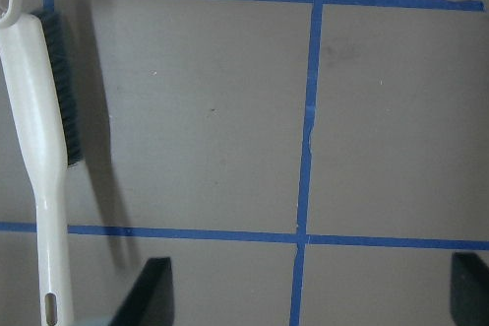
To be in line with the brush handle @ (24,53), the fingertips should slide 21.7 cm to the left.
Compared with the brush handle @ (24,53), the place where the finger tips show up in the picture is lower.
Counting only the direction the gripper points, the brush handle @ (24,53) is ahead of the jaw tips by 21.7 cm.
